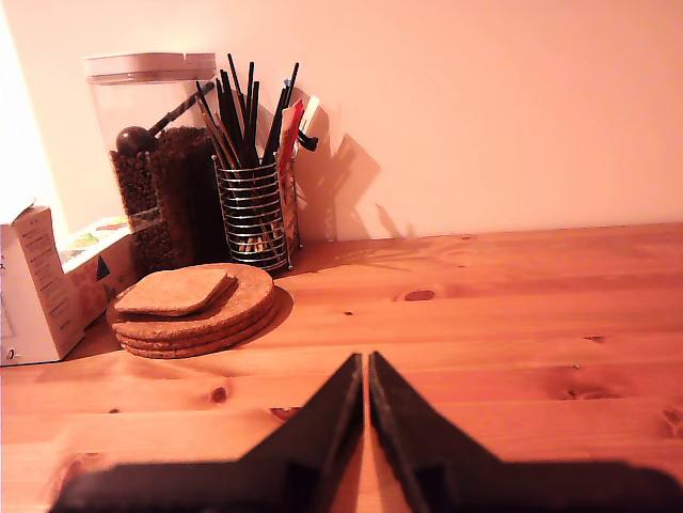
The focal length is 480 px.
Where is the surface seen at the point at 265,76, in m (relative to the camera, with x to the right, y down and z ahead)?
(-0.109, -0.252, 0.660)

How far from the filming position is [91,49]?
0.65m

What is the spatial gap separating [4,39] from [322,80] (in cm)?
43.3

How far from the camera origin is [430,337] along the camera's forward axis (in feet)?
1.64

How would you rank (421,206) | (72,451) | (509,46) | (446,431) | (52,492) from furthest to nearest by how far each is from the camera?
(421,206), (509,46), (72,451), (52,492), (446,431)

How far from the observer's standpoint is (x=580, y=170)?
697 mm

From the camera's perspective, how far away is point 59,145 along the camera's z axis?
70.4 centimetres

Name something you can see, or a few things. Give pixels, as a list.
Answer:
- clear jar [155, 159]
- wire utensil holder [254, 214]

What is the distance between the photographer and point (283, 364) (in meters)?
0.45

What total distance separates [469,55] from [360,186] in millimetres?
230

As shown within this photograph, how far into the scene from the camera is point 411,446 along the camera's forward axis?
8.1 centimetres

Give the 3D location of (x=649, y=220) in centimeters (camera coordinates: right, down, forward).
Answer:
(45.1, -5.9, 71.7)

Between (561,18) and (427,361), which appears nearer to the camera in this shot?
(427,361)

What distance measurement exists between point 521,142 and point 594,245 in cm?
17.5

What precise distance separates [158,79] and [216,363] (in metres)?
0.29

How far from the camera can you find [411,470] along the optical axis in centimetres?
7.2

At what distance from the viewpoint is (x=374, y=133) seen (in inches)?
27.22

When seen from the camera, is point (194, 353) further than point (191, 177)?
No
